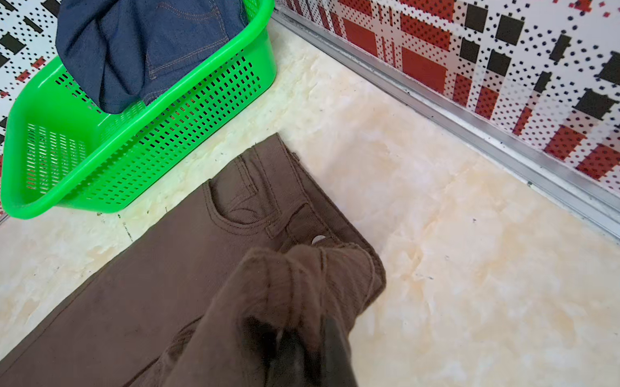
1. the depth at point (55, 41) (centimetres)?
38.5 cm from the camera.
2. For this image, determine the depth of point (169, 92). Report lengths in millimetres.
276 mm, roughly.
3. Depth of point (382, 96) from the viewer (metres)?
Somewhere near 0.320 m.
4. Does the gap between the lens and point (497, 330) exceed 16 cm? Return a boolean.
true
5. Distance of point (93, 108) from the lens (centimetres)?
46.0 cm or so.
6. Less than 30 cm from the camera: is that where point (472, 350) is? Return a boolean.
true
